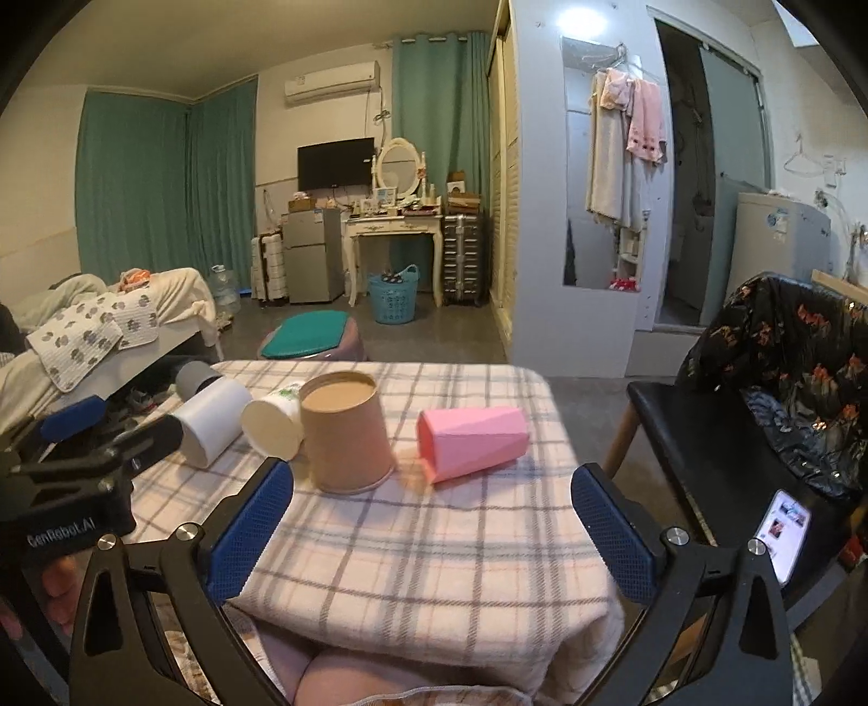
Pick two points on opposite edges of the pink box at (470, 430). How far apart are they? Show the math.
True size ≈ 5.7 cm
Opposite edges: (465, 408), (480, 470)
Size in the image = √((480 - 465)² + (470 - 408)²) = 64 px
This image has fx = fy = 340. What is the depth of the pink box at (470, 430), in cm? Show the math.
Distance from the camera = focal length · true size / size in the image = 340 · 5.7 / 64 = 30.3 cm
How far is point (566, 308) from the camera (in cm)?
138.0
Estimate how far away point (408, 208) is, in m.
2.336
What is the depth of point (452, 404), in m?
0.417
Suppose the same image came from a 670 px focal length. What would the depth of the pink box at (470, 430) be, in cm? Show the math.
Distance from the camera = focal length · true size / size in the image = 670 · 5.7 / 64 = 59.7 cm
